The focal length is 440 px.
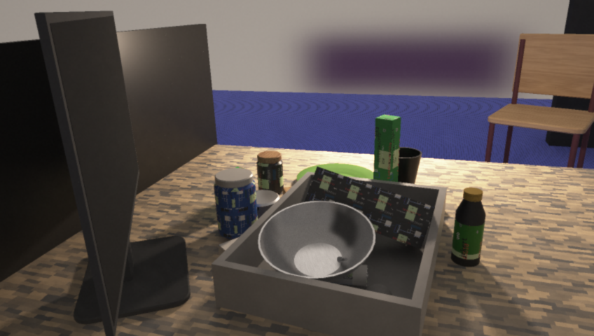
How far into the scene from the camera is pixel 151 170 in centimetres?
113.9

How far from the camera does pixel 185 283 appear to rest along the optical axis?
715 millimetres

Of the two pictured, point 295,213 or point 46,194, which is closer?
point 295,213

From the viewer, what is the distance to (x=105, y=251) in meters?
0.486

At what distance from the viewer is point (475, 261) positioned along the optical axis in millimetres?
751

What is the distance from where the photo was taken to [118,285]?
54.2 centimetres

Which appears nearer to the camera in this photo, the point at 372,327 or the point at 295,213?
the point at 372,327

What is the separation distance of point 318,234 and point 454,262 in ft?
0.796

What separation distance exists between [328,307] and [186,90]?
87.3cm

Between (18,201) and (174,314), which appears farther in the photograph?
(18,201)

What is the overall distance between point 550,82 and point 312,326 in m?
2.347

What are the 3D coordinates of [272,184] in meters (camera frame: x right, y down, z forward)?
(-0.059, 0.039, 1.042)

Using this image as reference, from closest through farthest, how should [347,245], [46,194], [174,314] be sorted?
[174,314]
[347,245]
[46,194]

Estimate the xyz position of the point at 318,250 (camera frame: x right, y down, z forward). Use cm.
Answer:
(3.5, 13.7, 73.2)

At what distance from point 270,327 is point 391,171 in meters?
0.501

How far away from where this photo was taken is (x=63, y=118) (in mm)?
393

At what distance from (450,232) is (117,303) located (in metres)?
0.622

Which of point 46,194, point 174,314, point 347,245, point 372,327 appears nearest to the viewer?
point 372,327

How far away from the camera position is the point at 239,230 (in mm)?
851

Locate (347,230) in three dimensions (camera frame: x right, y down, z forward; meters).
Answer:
(0.084, 0.105, 0.742)

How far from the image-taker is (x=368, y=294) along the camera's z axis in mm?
569

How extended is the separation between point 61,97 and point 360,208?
1.686ft

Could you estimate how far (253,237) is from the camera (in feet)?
2.421
